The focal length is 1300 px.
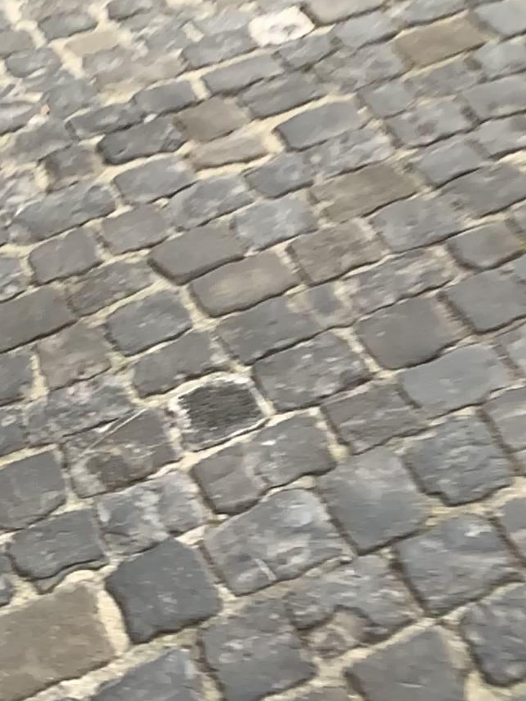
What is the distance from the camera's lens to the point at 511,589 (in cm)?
162

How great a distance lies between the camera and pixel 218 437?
1910 millimetres

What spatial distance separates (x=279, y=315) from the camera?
208cm

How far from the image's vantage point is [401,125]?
7.91ft

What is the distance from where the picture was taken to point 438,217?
7.19 feet

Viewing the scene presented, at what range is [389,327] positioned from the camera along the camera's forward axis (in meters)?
2.02

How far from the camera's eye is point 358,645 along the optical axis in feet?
5.26

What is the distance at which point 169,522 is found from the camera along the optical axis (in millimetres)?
1799
